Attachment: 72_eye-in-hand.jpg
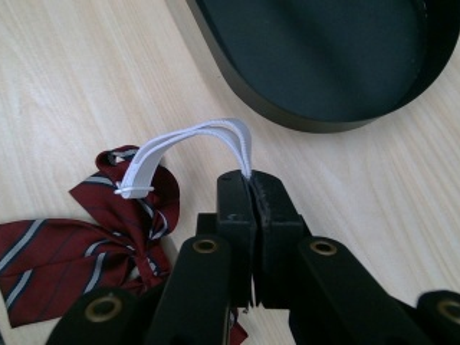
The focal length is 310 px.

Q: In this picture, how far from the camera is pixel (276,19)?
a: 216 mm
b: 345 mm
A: a: 216 mm
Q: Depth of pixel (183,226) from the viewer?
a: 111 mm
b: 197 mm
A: b: 197 mm
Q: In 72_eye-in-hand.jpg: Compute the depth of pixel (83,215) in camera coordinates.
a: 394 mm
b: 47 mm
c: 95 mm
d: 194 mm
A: d: 194 mm
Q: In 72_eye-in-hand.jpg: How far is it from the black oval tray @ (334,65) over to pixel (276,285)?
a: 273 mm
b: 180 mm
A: b: 180 mm
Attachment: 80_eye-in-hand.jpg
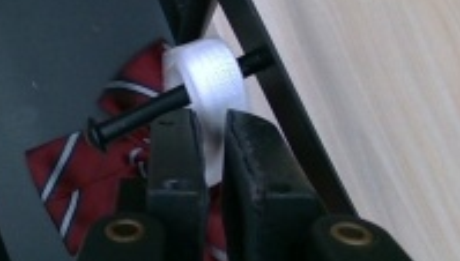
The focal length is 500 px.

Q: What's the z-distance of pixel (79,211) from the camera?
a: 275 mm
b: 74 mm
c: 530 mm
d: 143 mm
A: a: 275 mm
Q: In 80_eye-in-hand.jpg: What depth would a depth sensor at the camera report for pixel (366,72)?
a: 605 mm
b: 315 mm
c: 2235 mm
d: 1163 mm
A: b: 315 mm
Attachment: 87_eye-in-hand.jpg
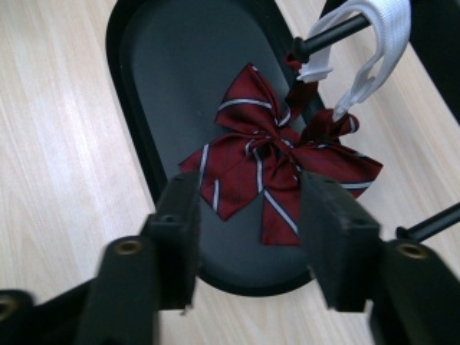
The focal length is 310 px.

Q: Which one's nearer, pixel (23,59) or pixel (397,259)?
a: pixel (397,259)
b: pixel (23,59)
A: a: pixel (397,259)
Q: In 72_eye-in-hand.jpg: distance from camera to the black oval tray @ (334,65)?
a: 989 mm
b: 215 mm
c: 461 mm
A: b: 215 mm
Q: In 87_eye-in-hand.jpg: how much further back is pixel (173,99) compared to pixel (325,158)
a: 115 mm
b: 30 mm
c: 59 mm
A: c: 59 mm
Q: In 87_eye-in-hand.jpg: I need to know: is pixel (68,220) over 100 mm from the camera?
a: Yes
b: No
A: a: Yes
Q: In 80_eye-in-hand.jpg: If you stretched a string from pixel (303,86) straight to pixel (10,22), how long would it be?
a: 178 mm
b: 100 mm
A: a: 178 mm
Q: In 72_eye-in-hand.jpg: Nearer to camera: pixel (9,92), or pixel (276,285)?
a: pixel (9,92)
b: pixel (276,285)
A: b: pixel (276,285)
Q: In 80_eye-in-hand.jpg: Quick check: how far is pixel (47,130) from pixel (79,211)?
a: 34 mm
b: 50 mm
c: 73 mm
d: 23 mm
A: b: 50 mm
